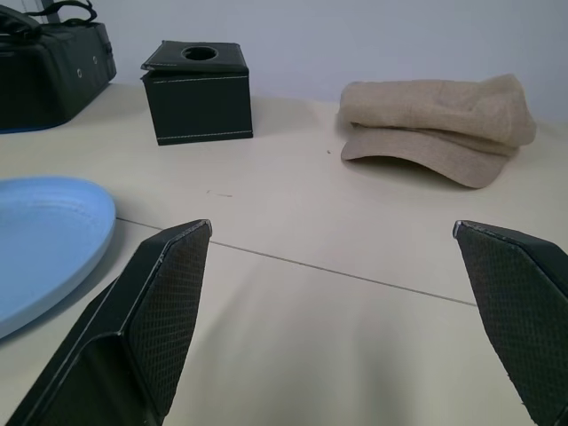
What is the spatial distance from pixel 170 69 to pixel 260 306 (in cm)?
31.0

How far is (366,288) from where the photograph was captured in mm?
223

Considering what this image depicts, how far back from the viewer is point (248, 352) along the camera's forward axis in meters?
0.185

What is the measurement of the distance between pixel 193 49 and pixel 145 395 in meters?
0.497

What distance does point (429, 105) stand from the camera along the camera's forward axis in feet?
1.115

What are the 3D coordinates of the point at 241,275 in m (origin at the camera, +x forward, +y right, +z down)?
(0.236, -0.025, 0.043)

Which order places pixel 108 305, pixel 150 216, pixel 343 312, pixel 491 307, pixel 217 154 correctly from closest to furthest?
pixel 108 305 → pixel 491 307 → pixel 343 312 → pixel 150 216 → pixel 217 154

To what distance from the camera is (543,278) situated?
0.066 meters

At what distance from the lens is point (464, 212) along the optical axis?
29.3 cm

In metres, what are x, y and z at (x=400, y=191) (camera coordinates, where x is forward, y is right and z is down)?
(0.326, 0.113, -0.019)

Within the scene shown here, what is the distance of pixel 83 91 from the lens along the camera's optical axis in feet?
1.779

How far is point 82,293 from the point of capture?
218mm

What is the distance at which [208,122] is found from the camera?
16.99 inches

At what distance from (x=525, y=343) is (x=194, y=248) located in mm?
76

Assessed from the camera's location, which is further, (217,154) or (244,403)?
(217,154)

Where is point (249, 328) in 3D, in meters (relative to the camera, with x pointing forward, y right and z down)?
(0.199, -0.017, 0.066)

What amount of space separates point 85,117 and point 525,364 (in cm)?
59.6

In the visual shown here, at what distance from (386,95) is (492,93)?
117 mm

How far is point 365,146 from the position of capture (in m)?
0.358

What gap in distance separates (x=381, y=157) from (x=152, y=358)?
14.37 inches

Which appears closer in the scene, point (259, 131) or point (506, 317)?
point (506, 317)

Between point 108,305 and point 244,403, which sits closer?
point 108,305

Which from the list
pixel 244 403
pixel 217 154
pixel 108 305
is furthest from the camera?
pixel 217 154
